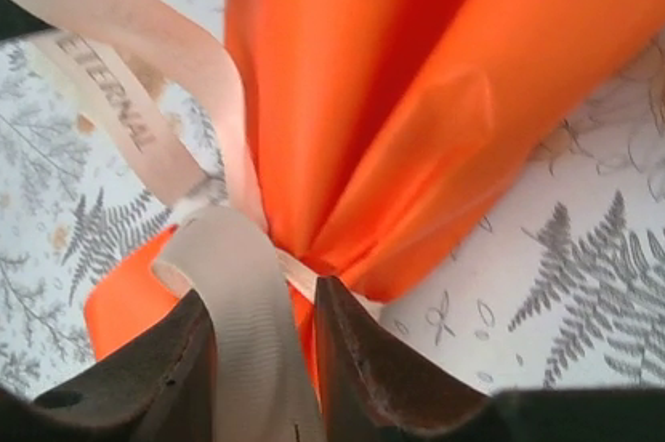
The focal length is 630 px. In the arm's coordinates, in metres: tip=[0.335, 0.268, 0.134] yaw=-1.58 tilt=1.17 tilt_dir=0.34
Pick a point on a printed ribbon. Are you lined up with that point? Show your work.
Printed ribbon: pixel (261, 385)
Going straight down, the gripper lands at: (467, 300)
Error right in the image ≈ 0.008 m, after correcting for the viewing angle (in raw pixels, the point is left of the landing spot)
Error up in the image ≈ -0.021 m
Image right, in the arm's axes = (cos(yaw), sin(yaw)) = (cos(-1.58), sin(-1.58)) = (-0.009, -1.000)
Image up, in the arm's axes = (-sin(yaw), cos(yaw)) = (1.000, -0.009)
Move = error right × image right + error up × image up = 0.008 × (-0.009, -1.000) + (-0.021) × (1.000, -0.009) = (-0.021, -0.008) m
Goal = tip + move = (0.335, 0.268) + (-0.021, -0.008) = (0.314, 0.260) m
Distance to move = √((-0.021)² + (-0.008)²) = 0.022 m
Lined up (within 0.02 m)? 0.022 ≥ 0.02, so no
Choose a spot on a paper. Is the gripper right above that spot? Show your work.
Paper: pixel (436, 34)
Going straight down, the gripper lands at: (467, 300)
Error right in the image ≈ 0.016 m, after correcting for the viewing angle (in raw pixels, the point is left of the landing spot)
Error up in the image ≈ 0.083 m
Image right, in the arm's axes = (cos(yaw), sin(yaw)) = (cos(-1.58), sin(-1.58)) = (-0.009, -1.000)
Image up, in the arm's axes = (-sin(yaw), cos(yaw)) = (1.000, -0.009)
Move = error right × image right + error up × image up = 0.016 × (-0.009, -1.000) + 0.083 × (1.000, -0.009) = (0.083, -0.017) m
Goal = tip + move = (0.335, 0.268) + (0.083, -0.017) = (0.418, 0.251) m
Distance to move = √(0.083² + (-0.017)²) = 0.085 m
Lined up (within 0.02 m)? 0.085 ≥ 0.02, so no
